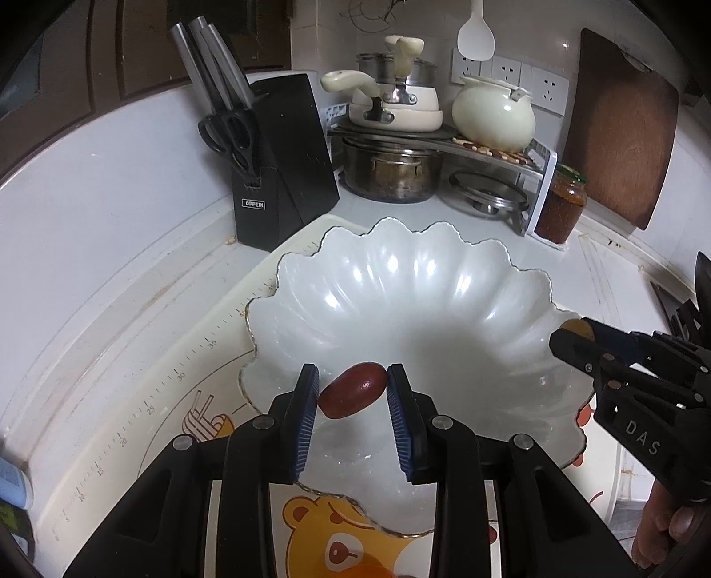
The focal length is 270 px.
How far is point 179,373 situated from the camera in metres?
0.229

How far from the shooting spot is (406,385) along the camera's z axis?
0.099 m

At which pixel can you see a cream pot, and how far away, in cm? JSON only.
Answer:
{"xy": [493, 111], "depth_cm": 32.1}

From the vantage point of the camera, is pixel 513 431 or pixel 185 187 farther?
pixel 185 187

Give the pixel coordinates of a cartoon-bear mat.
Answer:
(338, 543)

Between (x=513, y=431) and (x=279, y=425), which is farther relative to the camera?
(x=513, y=431)

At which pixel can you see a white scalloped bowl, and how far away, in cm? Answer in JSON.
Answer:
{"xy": [400, 284], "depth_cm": 29.0}

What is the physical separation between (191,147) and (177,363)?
273mm

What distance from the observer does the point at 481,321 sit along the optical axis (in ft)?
0.873

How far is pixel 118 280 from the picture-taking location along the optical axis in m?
0.247

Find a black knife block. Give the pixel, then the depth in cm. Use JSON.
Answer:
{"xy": [285, 164], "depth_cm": 29.3}

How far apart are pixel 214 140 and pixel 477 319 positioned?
0.366 meters

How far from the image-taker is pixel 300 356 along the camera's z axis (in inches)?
8.75

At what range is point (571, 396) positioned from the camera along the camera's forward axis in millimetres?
155

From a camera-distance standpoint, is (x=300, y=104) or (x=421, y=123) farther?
(x=421, y=123)

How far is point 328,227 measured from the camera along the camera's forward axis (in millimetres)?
395

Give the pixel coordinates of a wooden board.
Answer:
[622,129]

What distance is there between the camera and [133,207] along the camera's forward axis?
0.776 feet

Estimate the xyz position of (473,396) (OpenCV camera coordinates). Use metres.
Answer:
(0.105, 0.082, 0.212)

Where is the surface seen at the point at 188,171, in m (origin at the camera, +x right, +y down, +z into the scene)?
(-0.221, -0.176, 0.288)

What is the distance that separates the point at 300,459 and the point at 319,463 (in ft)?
0.294

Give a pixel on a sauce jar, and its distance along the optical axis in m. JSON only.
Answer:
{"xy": [560, 209], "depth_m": 0.359}

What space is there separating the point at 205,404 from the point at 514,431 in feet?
0.882
